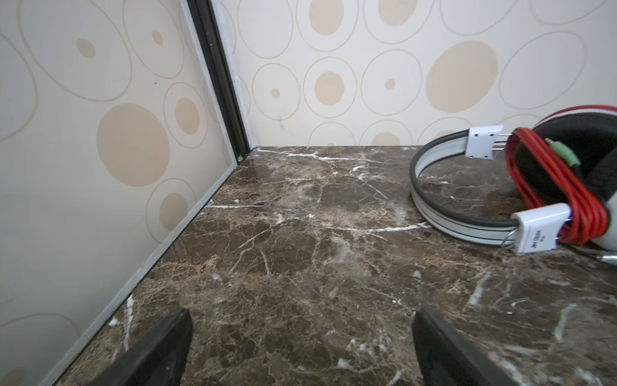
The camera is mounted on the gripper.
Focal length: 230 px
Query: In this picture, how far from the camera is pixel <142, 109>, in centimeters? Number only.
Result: 31.4
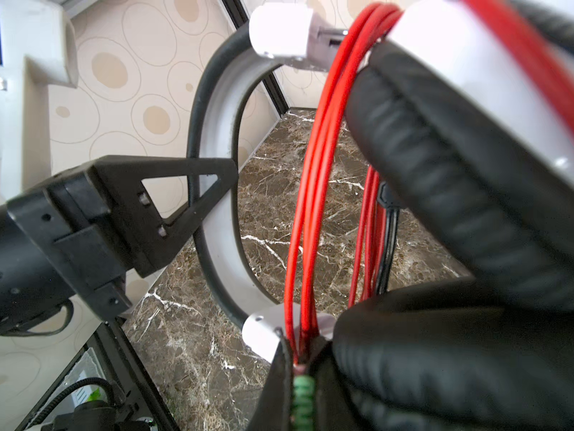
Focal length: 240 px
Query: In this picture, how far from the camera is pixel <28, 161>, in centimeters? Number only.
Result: 12.2
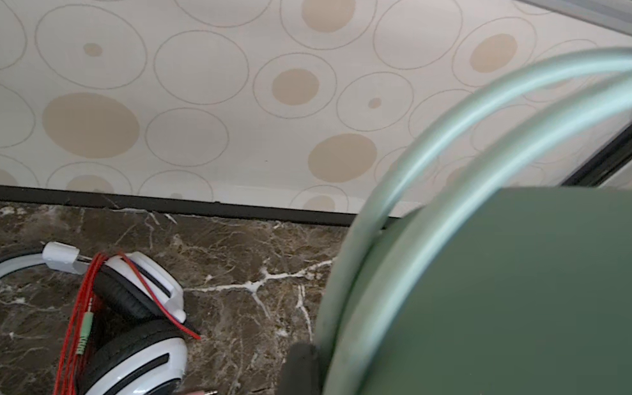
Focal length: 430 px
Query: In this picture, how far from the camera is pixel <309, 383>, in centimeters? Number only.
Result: 7.9
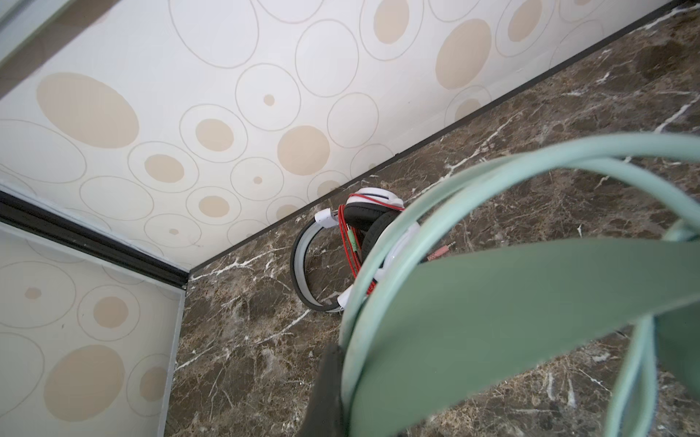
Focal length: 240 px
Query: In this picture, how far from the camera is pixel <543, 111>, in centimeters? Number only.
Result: 42.8
